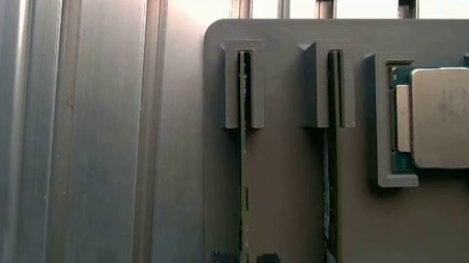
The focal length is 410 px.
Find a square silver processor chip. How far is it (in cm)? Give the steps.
Location: (452, 99)
Edges: (453, 68), (456, 168)
Span in pixels = sqrt((456 - 453)**2 + (168 - 68)**2) = 100 px
True span ~ 4.2 cm
Distance from the camera = focal length * true span / span in pixels = 410 * 4.2 / 100 = 17.2 cm
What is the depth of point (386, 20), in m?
0.19
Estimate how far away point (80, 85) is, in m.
0.19
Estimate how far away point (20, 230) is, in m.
0.19
